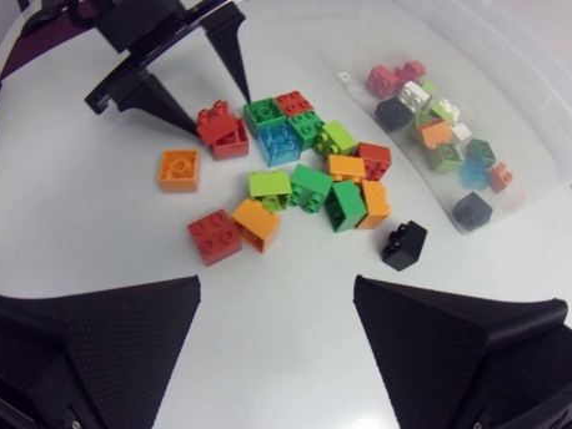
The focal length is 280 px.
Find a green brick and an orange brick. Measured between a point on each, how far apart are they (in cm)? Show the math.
Green brick: pixel (310, 181), depth ≈ 22.1 cm
Orange brick: pixel (257, 222), depth ≈ 20.1 cm
Offset in the image plane ≈ 5.0 cm
Depth offset = 22.1 - 20.1 = 2.0 cm
Distance = sqrt(offset in the image plane^2 + depth offset^2) = sqrt(5.0^2 + 2.0^2) = 5.4 cm
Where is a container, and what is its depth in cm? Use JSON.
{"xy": [498, 76], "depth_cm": 13.9}
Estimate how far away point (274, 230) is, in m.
0.202
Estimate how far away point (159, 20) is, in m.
0.126
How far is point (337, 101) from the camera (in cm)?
31.4
